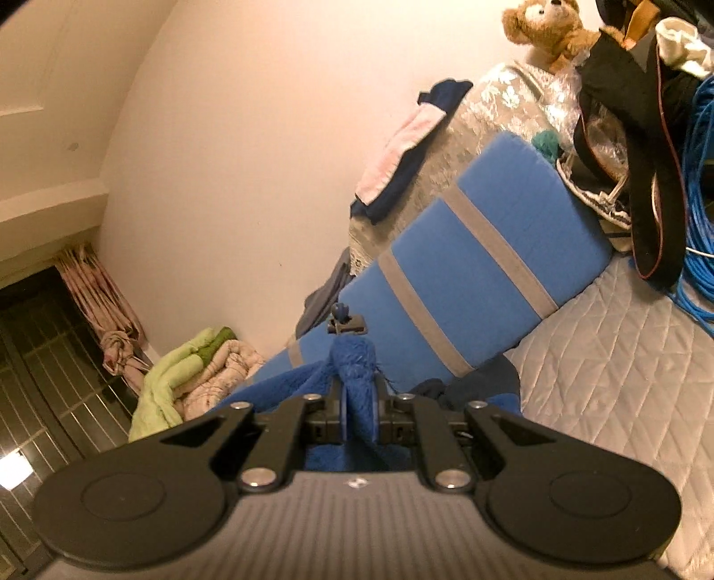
Can you tell if the spot at (259, 212) is more than 290 cm away from the camera?
No
ok so the spot at (378, 330) and the spot at (468, 316), which one is further away from the camera in this shot
Answer in a sentence.
The spot at (378, 330) is farther.
Can you tell how far the spot at (390, 212) is from the camera in centimeters? Tell me briefly.
83 cm, roughly.
how about the spot at (267, 253), is it farther than 59 cm from the camera
Yes
quick q: the spot at (181, 258) under 200 cm from the cam?
Yes
How far away from the viewer does the spot at (213, 301) sit in centimeters? Answer in a sentence.
The camera is 148 cm from the spot at (213, 301).
